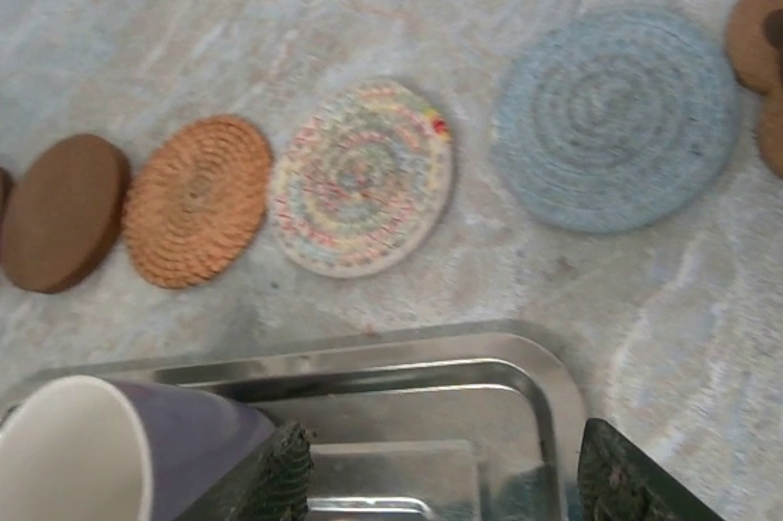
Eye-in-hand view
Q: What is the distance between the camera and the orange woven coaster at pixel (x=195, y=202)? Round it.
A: 32 cm.
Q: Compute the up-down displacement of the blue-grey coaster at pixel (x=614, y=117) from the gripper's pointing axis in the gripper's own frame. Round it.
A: 2 cm up.
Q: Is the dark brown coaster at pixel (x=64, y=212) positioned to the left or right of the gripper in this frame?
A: Left.
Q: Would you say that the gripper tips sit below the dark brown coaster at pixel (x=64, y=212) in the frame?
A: Yes.
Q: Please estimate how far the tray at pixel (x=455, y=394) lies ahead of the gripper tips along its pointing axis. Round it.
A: 11 cm.
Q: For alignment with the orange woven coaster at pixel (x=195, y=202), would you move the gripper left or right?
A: Left.
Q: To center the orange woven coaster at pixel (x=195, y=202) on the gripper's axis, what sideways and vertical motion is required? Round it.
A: 14 cm left, 4 cm down.
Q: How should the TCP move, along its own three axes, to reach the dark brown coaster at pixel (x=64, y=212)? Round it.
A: 24 cm left, 6 cm down, 25 cm forward.
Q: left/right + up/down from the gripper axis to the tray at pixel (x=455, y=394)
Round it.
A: 1 cm right, 8 cm down.
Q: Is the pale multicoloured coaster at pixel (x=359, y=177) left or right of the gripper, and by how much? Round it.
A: 4 cm left.
